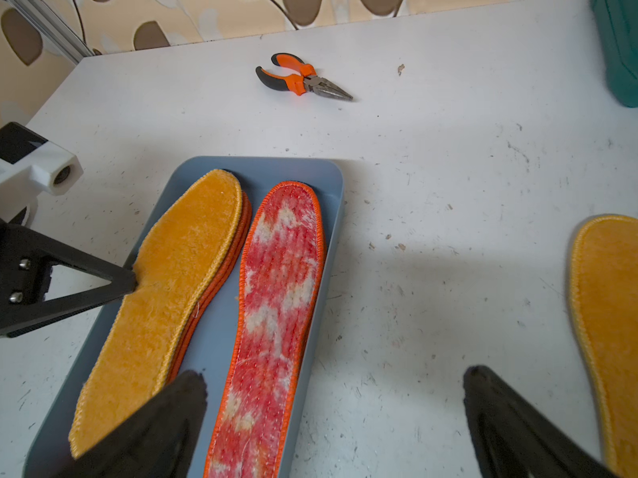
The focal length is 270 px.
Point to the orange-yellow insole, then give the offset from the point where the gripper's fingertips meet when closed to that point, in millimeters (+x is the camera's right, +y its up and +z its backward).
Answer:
(181, 269), offset (-127, 24, -150)

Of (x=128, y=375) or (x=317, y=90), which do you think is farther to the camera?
(x=317, y=90)

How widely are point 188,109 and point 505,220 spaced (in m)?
0.431

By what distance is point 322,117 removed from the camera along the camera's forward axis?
326 millimetres

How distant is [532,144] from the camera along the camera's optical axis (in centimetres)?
24.0

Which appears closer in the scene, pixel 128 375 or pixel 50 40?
pixel 128 375

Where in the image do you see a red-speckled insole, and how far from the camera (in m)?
(280, 281), 0.224 m

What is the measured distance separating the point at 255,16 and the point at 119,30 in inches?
12.03

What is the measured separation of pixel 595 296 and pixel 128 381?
0.345 meters

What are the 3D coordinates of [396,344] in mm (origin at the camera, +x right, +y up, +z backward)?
(59, -74, -202)

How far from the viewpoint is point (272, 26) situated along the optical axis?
45.4cm

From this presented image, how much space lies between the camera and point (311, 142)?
0.313 metres

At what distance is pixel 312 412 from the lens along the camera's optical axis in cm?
19.7

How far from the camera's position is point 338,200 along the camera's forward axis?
0.261 meters

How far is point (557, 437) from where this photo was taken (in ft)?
0.209

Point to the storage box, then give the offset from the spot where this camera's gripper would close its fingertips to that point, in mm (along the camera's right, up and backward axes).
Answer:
[211,347], offset (-97, -38, -141)

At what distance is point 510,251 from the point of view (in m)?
0.207

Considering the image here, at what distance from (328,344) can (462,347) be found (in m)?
0.098

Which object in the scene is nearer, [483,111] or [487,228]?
[487,228]

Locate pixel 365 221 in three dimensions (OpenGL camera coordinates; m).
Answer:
(0.045, 0.016, -0.251)
